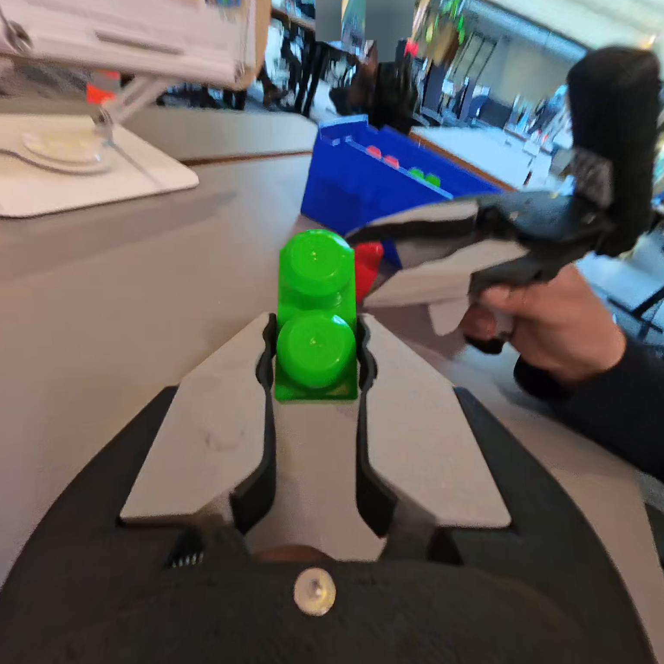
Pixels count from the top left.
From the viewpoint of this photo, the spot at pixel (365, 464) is 0.072 metres away.
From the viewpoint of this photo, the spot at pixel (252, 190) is 0.463 metres away.
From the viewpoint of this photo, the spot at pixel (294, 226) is 0.432 metres away.
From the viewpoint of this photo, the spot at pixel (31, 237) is 0.254 metres away.
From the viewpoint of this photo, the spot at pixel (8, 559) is 0.127 metres away.
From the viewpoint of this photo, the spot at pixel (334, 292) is 0.128 metres away.
